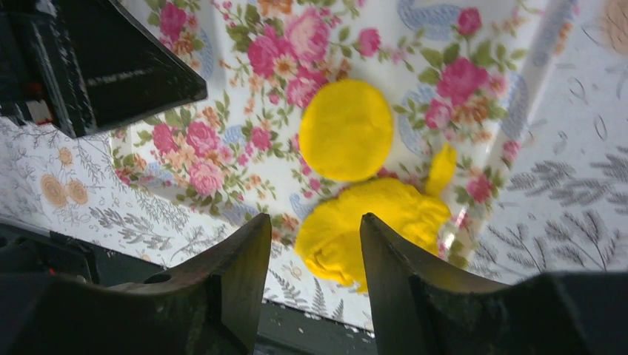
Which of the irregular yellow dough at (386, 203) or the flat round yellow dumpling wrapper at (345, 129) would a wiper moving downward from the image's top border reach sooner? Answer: the flat round yellow dumpling wrapper
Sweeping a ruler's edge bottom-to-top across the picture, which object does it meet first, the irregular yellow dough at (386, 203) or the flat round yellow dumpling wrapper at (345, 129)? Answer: the irregular yellow dough
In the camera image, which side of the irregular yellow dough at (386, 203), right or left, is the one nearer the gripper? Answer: left
